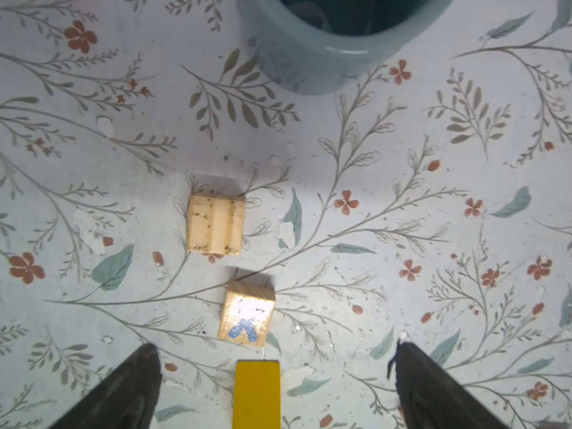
<question>What's the natural oblong block located at column 217, row 212's width? Measure in inches. A rough figure will do.</question>
<answer>1 inch</answer>
<question>How far back from the lens is the yellow block located at column 256, row 423? Measure in inches. A rough figure will do.</question>
<answer>6 inches</answer>
<question>the depth at the natural oblong block located at column 217, row 212? Measure in inches. A rough figure will do.</question>
<answer>6 inches</answer>
